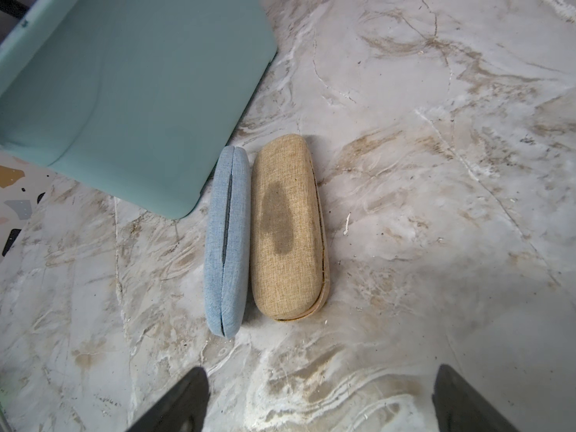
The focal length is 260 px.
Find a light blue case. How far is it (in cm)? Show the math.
Location: (227, 240)
Endpoints: (223, 336), (232, 146)
Apparent size = √((232 − 223)² + (336 − 146)²) = 190 px
Real size ≈ 14.1 cm
Depth = focal length × real size ÷ apparent size = 260 × 14.1 ÷ 190 = 19.3 cm
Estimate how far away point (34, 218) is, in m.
0.47
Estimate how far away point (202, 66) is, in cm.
26.6
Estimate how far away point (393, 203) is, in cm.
21.5
